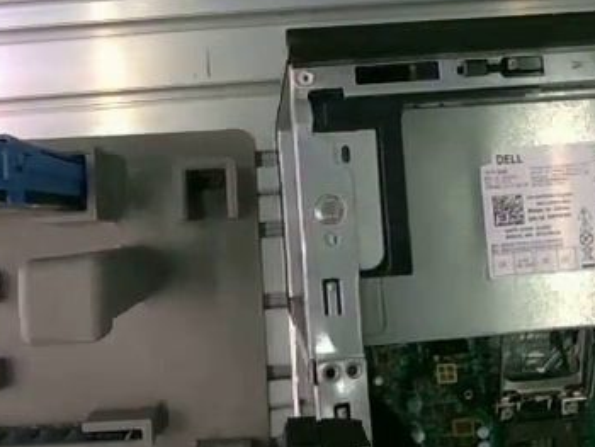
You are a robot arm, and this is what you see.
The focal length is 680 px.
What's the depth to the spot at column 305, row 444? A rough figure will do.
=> roughly 146 mm
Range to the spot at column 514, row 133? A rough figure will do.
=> roughly 223 mm
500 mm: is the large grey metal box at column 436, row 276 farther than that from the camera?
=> no
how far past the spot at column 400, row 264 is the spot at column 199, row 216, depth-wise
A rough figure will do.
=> roughly 146 mm
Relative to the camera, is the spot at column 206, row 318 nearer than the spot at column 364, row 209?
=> no
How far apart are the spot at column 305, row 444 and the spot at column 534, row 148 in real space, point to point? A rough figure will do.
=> roughly 131 mm
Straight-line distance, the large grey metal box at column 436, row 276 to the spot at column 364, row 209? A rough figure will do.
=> roughly 35 mm
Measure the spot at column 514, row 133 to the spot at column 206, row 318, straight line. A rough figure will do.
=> roughly 208 mm
